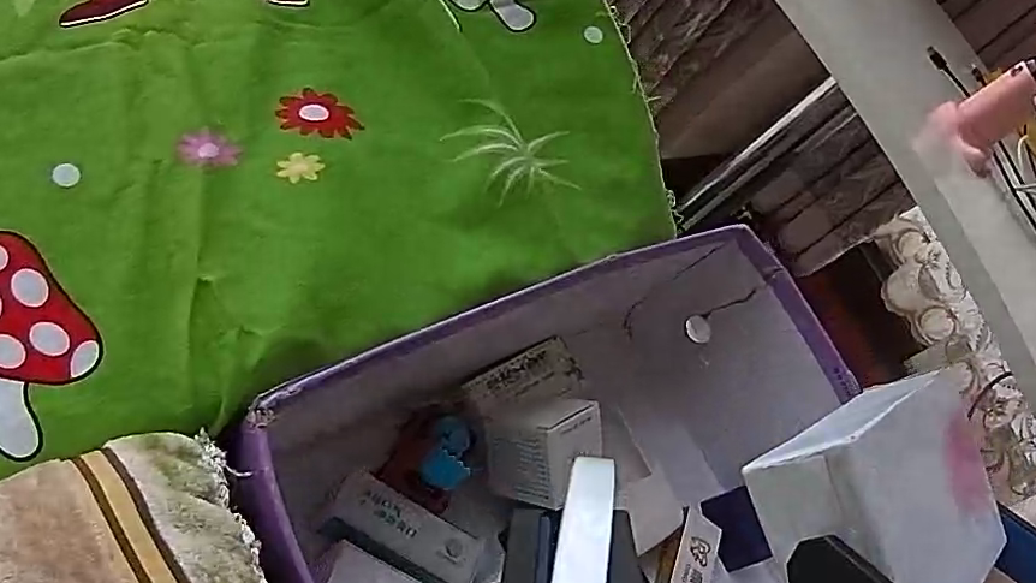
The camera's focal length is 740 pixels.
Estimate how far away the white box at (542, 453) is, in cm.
35.7
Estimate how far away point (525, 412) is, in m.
0.372
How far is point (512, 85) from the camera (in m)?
0.350
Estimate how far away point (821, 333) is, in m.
0.405
